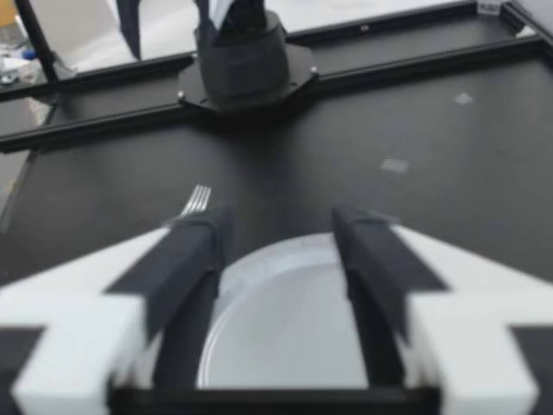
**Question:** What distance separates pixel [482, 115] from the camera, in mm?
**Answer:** I'd say 668 mm.

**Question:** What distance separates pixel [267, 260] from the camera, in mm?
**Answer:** I'd say 514 mm.

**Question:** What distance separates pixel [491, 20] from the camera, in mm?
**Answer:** I'd say 887 mm.

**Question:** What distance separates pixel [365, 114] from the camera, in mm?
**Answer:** I'd say 713 mm.

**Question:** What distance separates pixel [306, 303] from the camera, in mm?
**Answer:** I'd say 476 mm.

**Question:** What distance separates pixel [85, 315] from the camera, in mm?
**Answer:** I'd say 65 mm.

